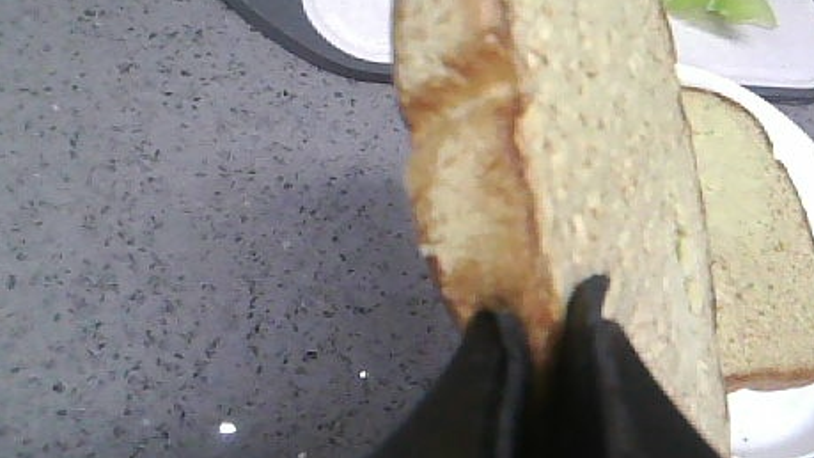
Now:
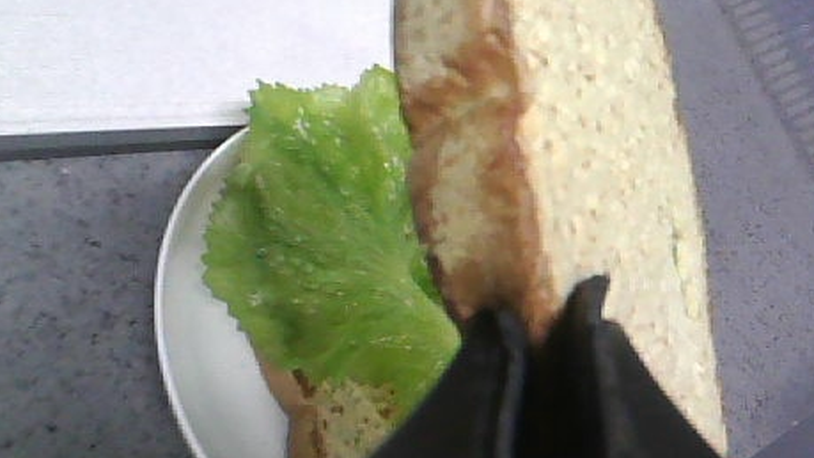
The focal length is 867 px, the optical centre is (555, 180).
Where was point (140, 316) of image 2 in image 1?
hidden
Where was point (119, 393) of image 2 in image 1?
hidden
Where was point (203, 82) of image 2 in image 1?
hidden
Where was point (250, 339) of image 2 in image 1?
hidden
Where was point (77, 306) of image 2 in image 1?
hidden
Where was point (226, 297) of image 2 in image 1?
hidden
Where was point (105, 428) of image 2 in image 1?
hidden
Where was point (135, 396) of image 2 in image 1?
hidden
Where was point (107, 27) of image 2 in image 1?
out of view
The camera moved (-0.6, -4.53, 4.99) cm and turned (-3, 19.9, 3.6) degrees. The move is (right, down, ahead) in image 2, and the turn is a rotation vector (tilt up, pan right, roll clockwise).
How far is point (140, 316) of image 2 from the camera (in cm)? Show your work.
In image 1: hidden, so can't triangulate
Depth by eye: about 27.9 cm
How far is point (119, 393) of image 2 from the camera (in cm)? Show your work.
In image 1: hidden, so can't triangulate
Depth by eye: about 26.4 cm
